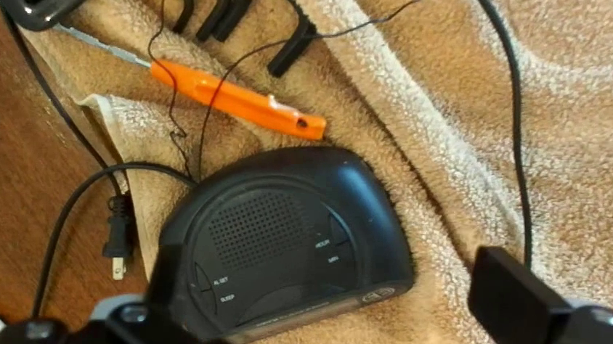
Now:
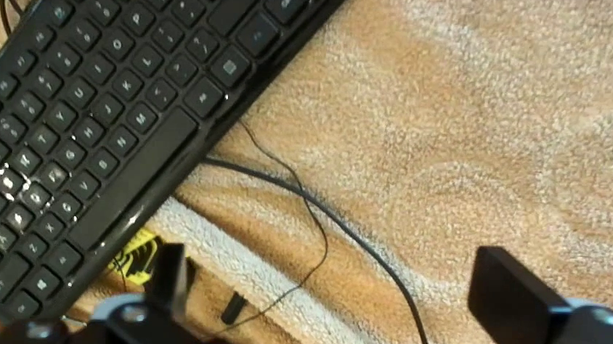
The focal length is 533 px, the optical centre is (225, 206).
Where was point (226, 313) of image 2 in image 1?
[280, 56]
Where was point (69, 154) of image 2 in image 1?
out of view
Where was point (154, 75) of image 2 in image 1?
out of view
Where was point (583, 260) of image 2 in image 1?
out of view
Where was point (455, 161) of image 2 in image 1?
out of view
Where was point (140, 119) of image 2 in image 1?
out of view
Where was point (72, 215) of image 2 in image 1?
out of view
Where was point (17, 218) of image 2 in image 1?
out of view
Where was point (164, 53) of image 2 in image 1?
out of view
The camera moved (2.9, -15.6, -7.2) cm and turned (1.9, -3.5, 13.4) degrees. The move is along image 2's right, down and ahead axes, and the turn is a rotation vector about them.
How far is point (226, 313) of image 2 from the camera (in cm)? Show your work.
In image 1: (280, 56)
Lens distortion: small
Without the rotation = (280, 56) rotated by (-1.9, 3.5, -13.4) degrees = (278, 62)
Disparity in y = 62 − 313 = -251 px
Pixels from centre = 62 − 206 = -144 px
Depth = (focal length × move down − pixels from centre × move ahead) / disparity = (533 × (-15.6) − (-144) × (-7.2)) / (-251) = (-8314.8 − 1036.8) / (-251) = -9351.6 / (-251) = 37.3 cm
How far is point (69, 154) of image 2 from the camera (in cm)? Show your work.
In image 1: out of view, so can't triangulate
Depth ≈ 33.7 cm
